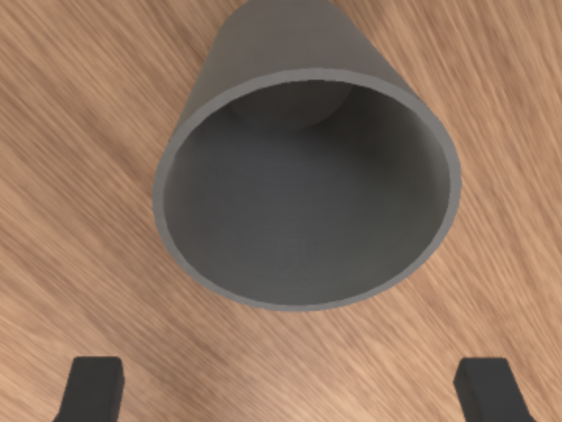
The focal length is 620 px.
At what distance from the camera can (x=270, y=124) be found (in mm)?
251

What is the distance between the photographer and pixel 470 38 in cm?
23.7

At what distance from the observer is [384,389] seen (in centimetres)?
37.6

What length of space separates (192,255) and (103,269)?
5.17 inches

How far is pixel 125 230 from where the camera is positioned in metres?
0.287

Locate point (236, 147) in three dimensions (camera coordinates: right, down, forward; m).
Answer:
(-0.017, -0.024, 0.235)

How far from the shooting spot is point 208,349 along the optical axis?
34.4cm

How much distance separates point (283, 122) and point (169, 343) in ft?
0.500

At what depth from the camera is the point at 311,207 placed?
0.736 ft

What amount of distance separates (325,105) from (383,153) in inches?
1.69

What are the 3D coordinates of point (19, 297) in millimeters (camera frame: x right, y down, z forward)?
(-133, 44, 311)

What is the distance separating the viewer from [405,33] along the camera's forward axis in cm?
23.4

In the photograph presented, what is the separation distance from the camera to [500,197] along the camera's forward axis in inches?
11.31
